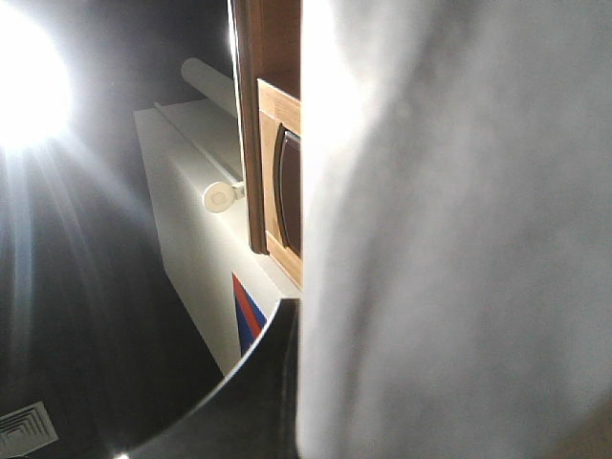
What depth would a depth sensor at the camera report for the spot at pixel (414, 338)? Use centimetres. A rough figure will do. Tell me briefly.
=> 7 centimeters, roughly.
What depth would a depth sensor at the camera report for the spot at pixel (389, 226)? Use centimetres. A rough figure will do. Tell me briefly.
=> 7 centimeters, roughly.
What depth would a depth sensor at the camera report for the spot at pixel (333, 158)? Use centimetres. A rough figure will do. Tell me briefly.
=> 7 centimeters, roughly.
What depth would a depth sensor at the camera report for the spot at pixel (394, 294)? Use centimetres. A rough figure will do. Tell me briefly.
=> 7 centimeters, roughly.
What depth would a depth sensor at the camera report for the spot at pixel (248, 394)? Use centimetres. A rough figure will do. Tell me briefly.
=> 8 centimeters, roughly.
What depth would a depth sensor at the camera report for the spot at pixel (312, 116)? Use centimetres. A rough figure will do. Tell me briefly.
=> 8 centimeters, roughly.
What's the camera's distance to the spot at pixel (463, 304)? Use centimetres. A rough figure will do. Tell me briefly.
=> The spot at pixel (463, 304) sits about 6 centimeters away.
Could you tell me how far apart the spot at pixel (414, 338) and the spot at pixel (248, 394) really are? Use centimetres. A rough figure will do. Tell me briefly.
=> ~3 centimeters
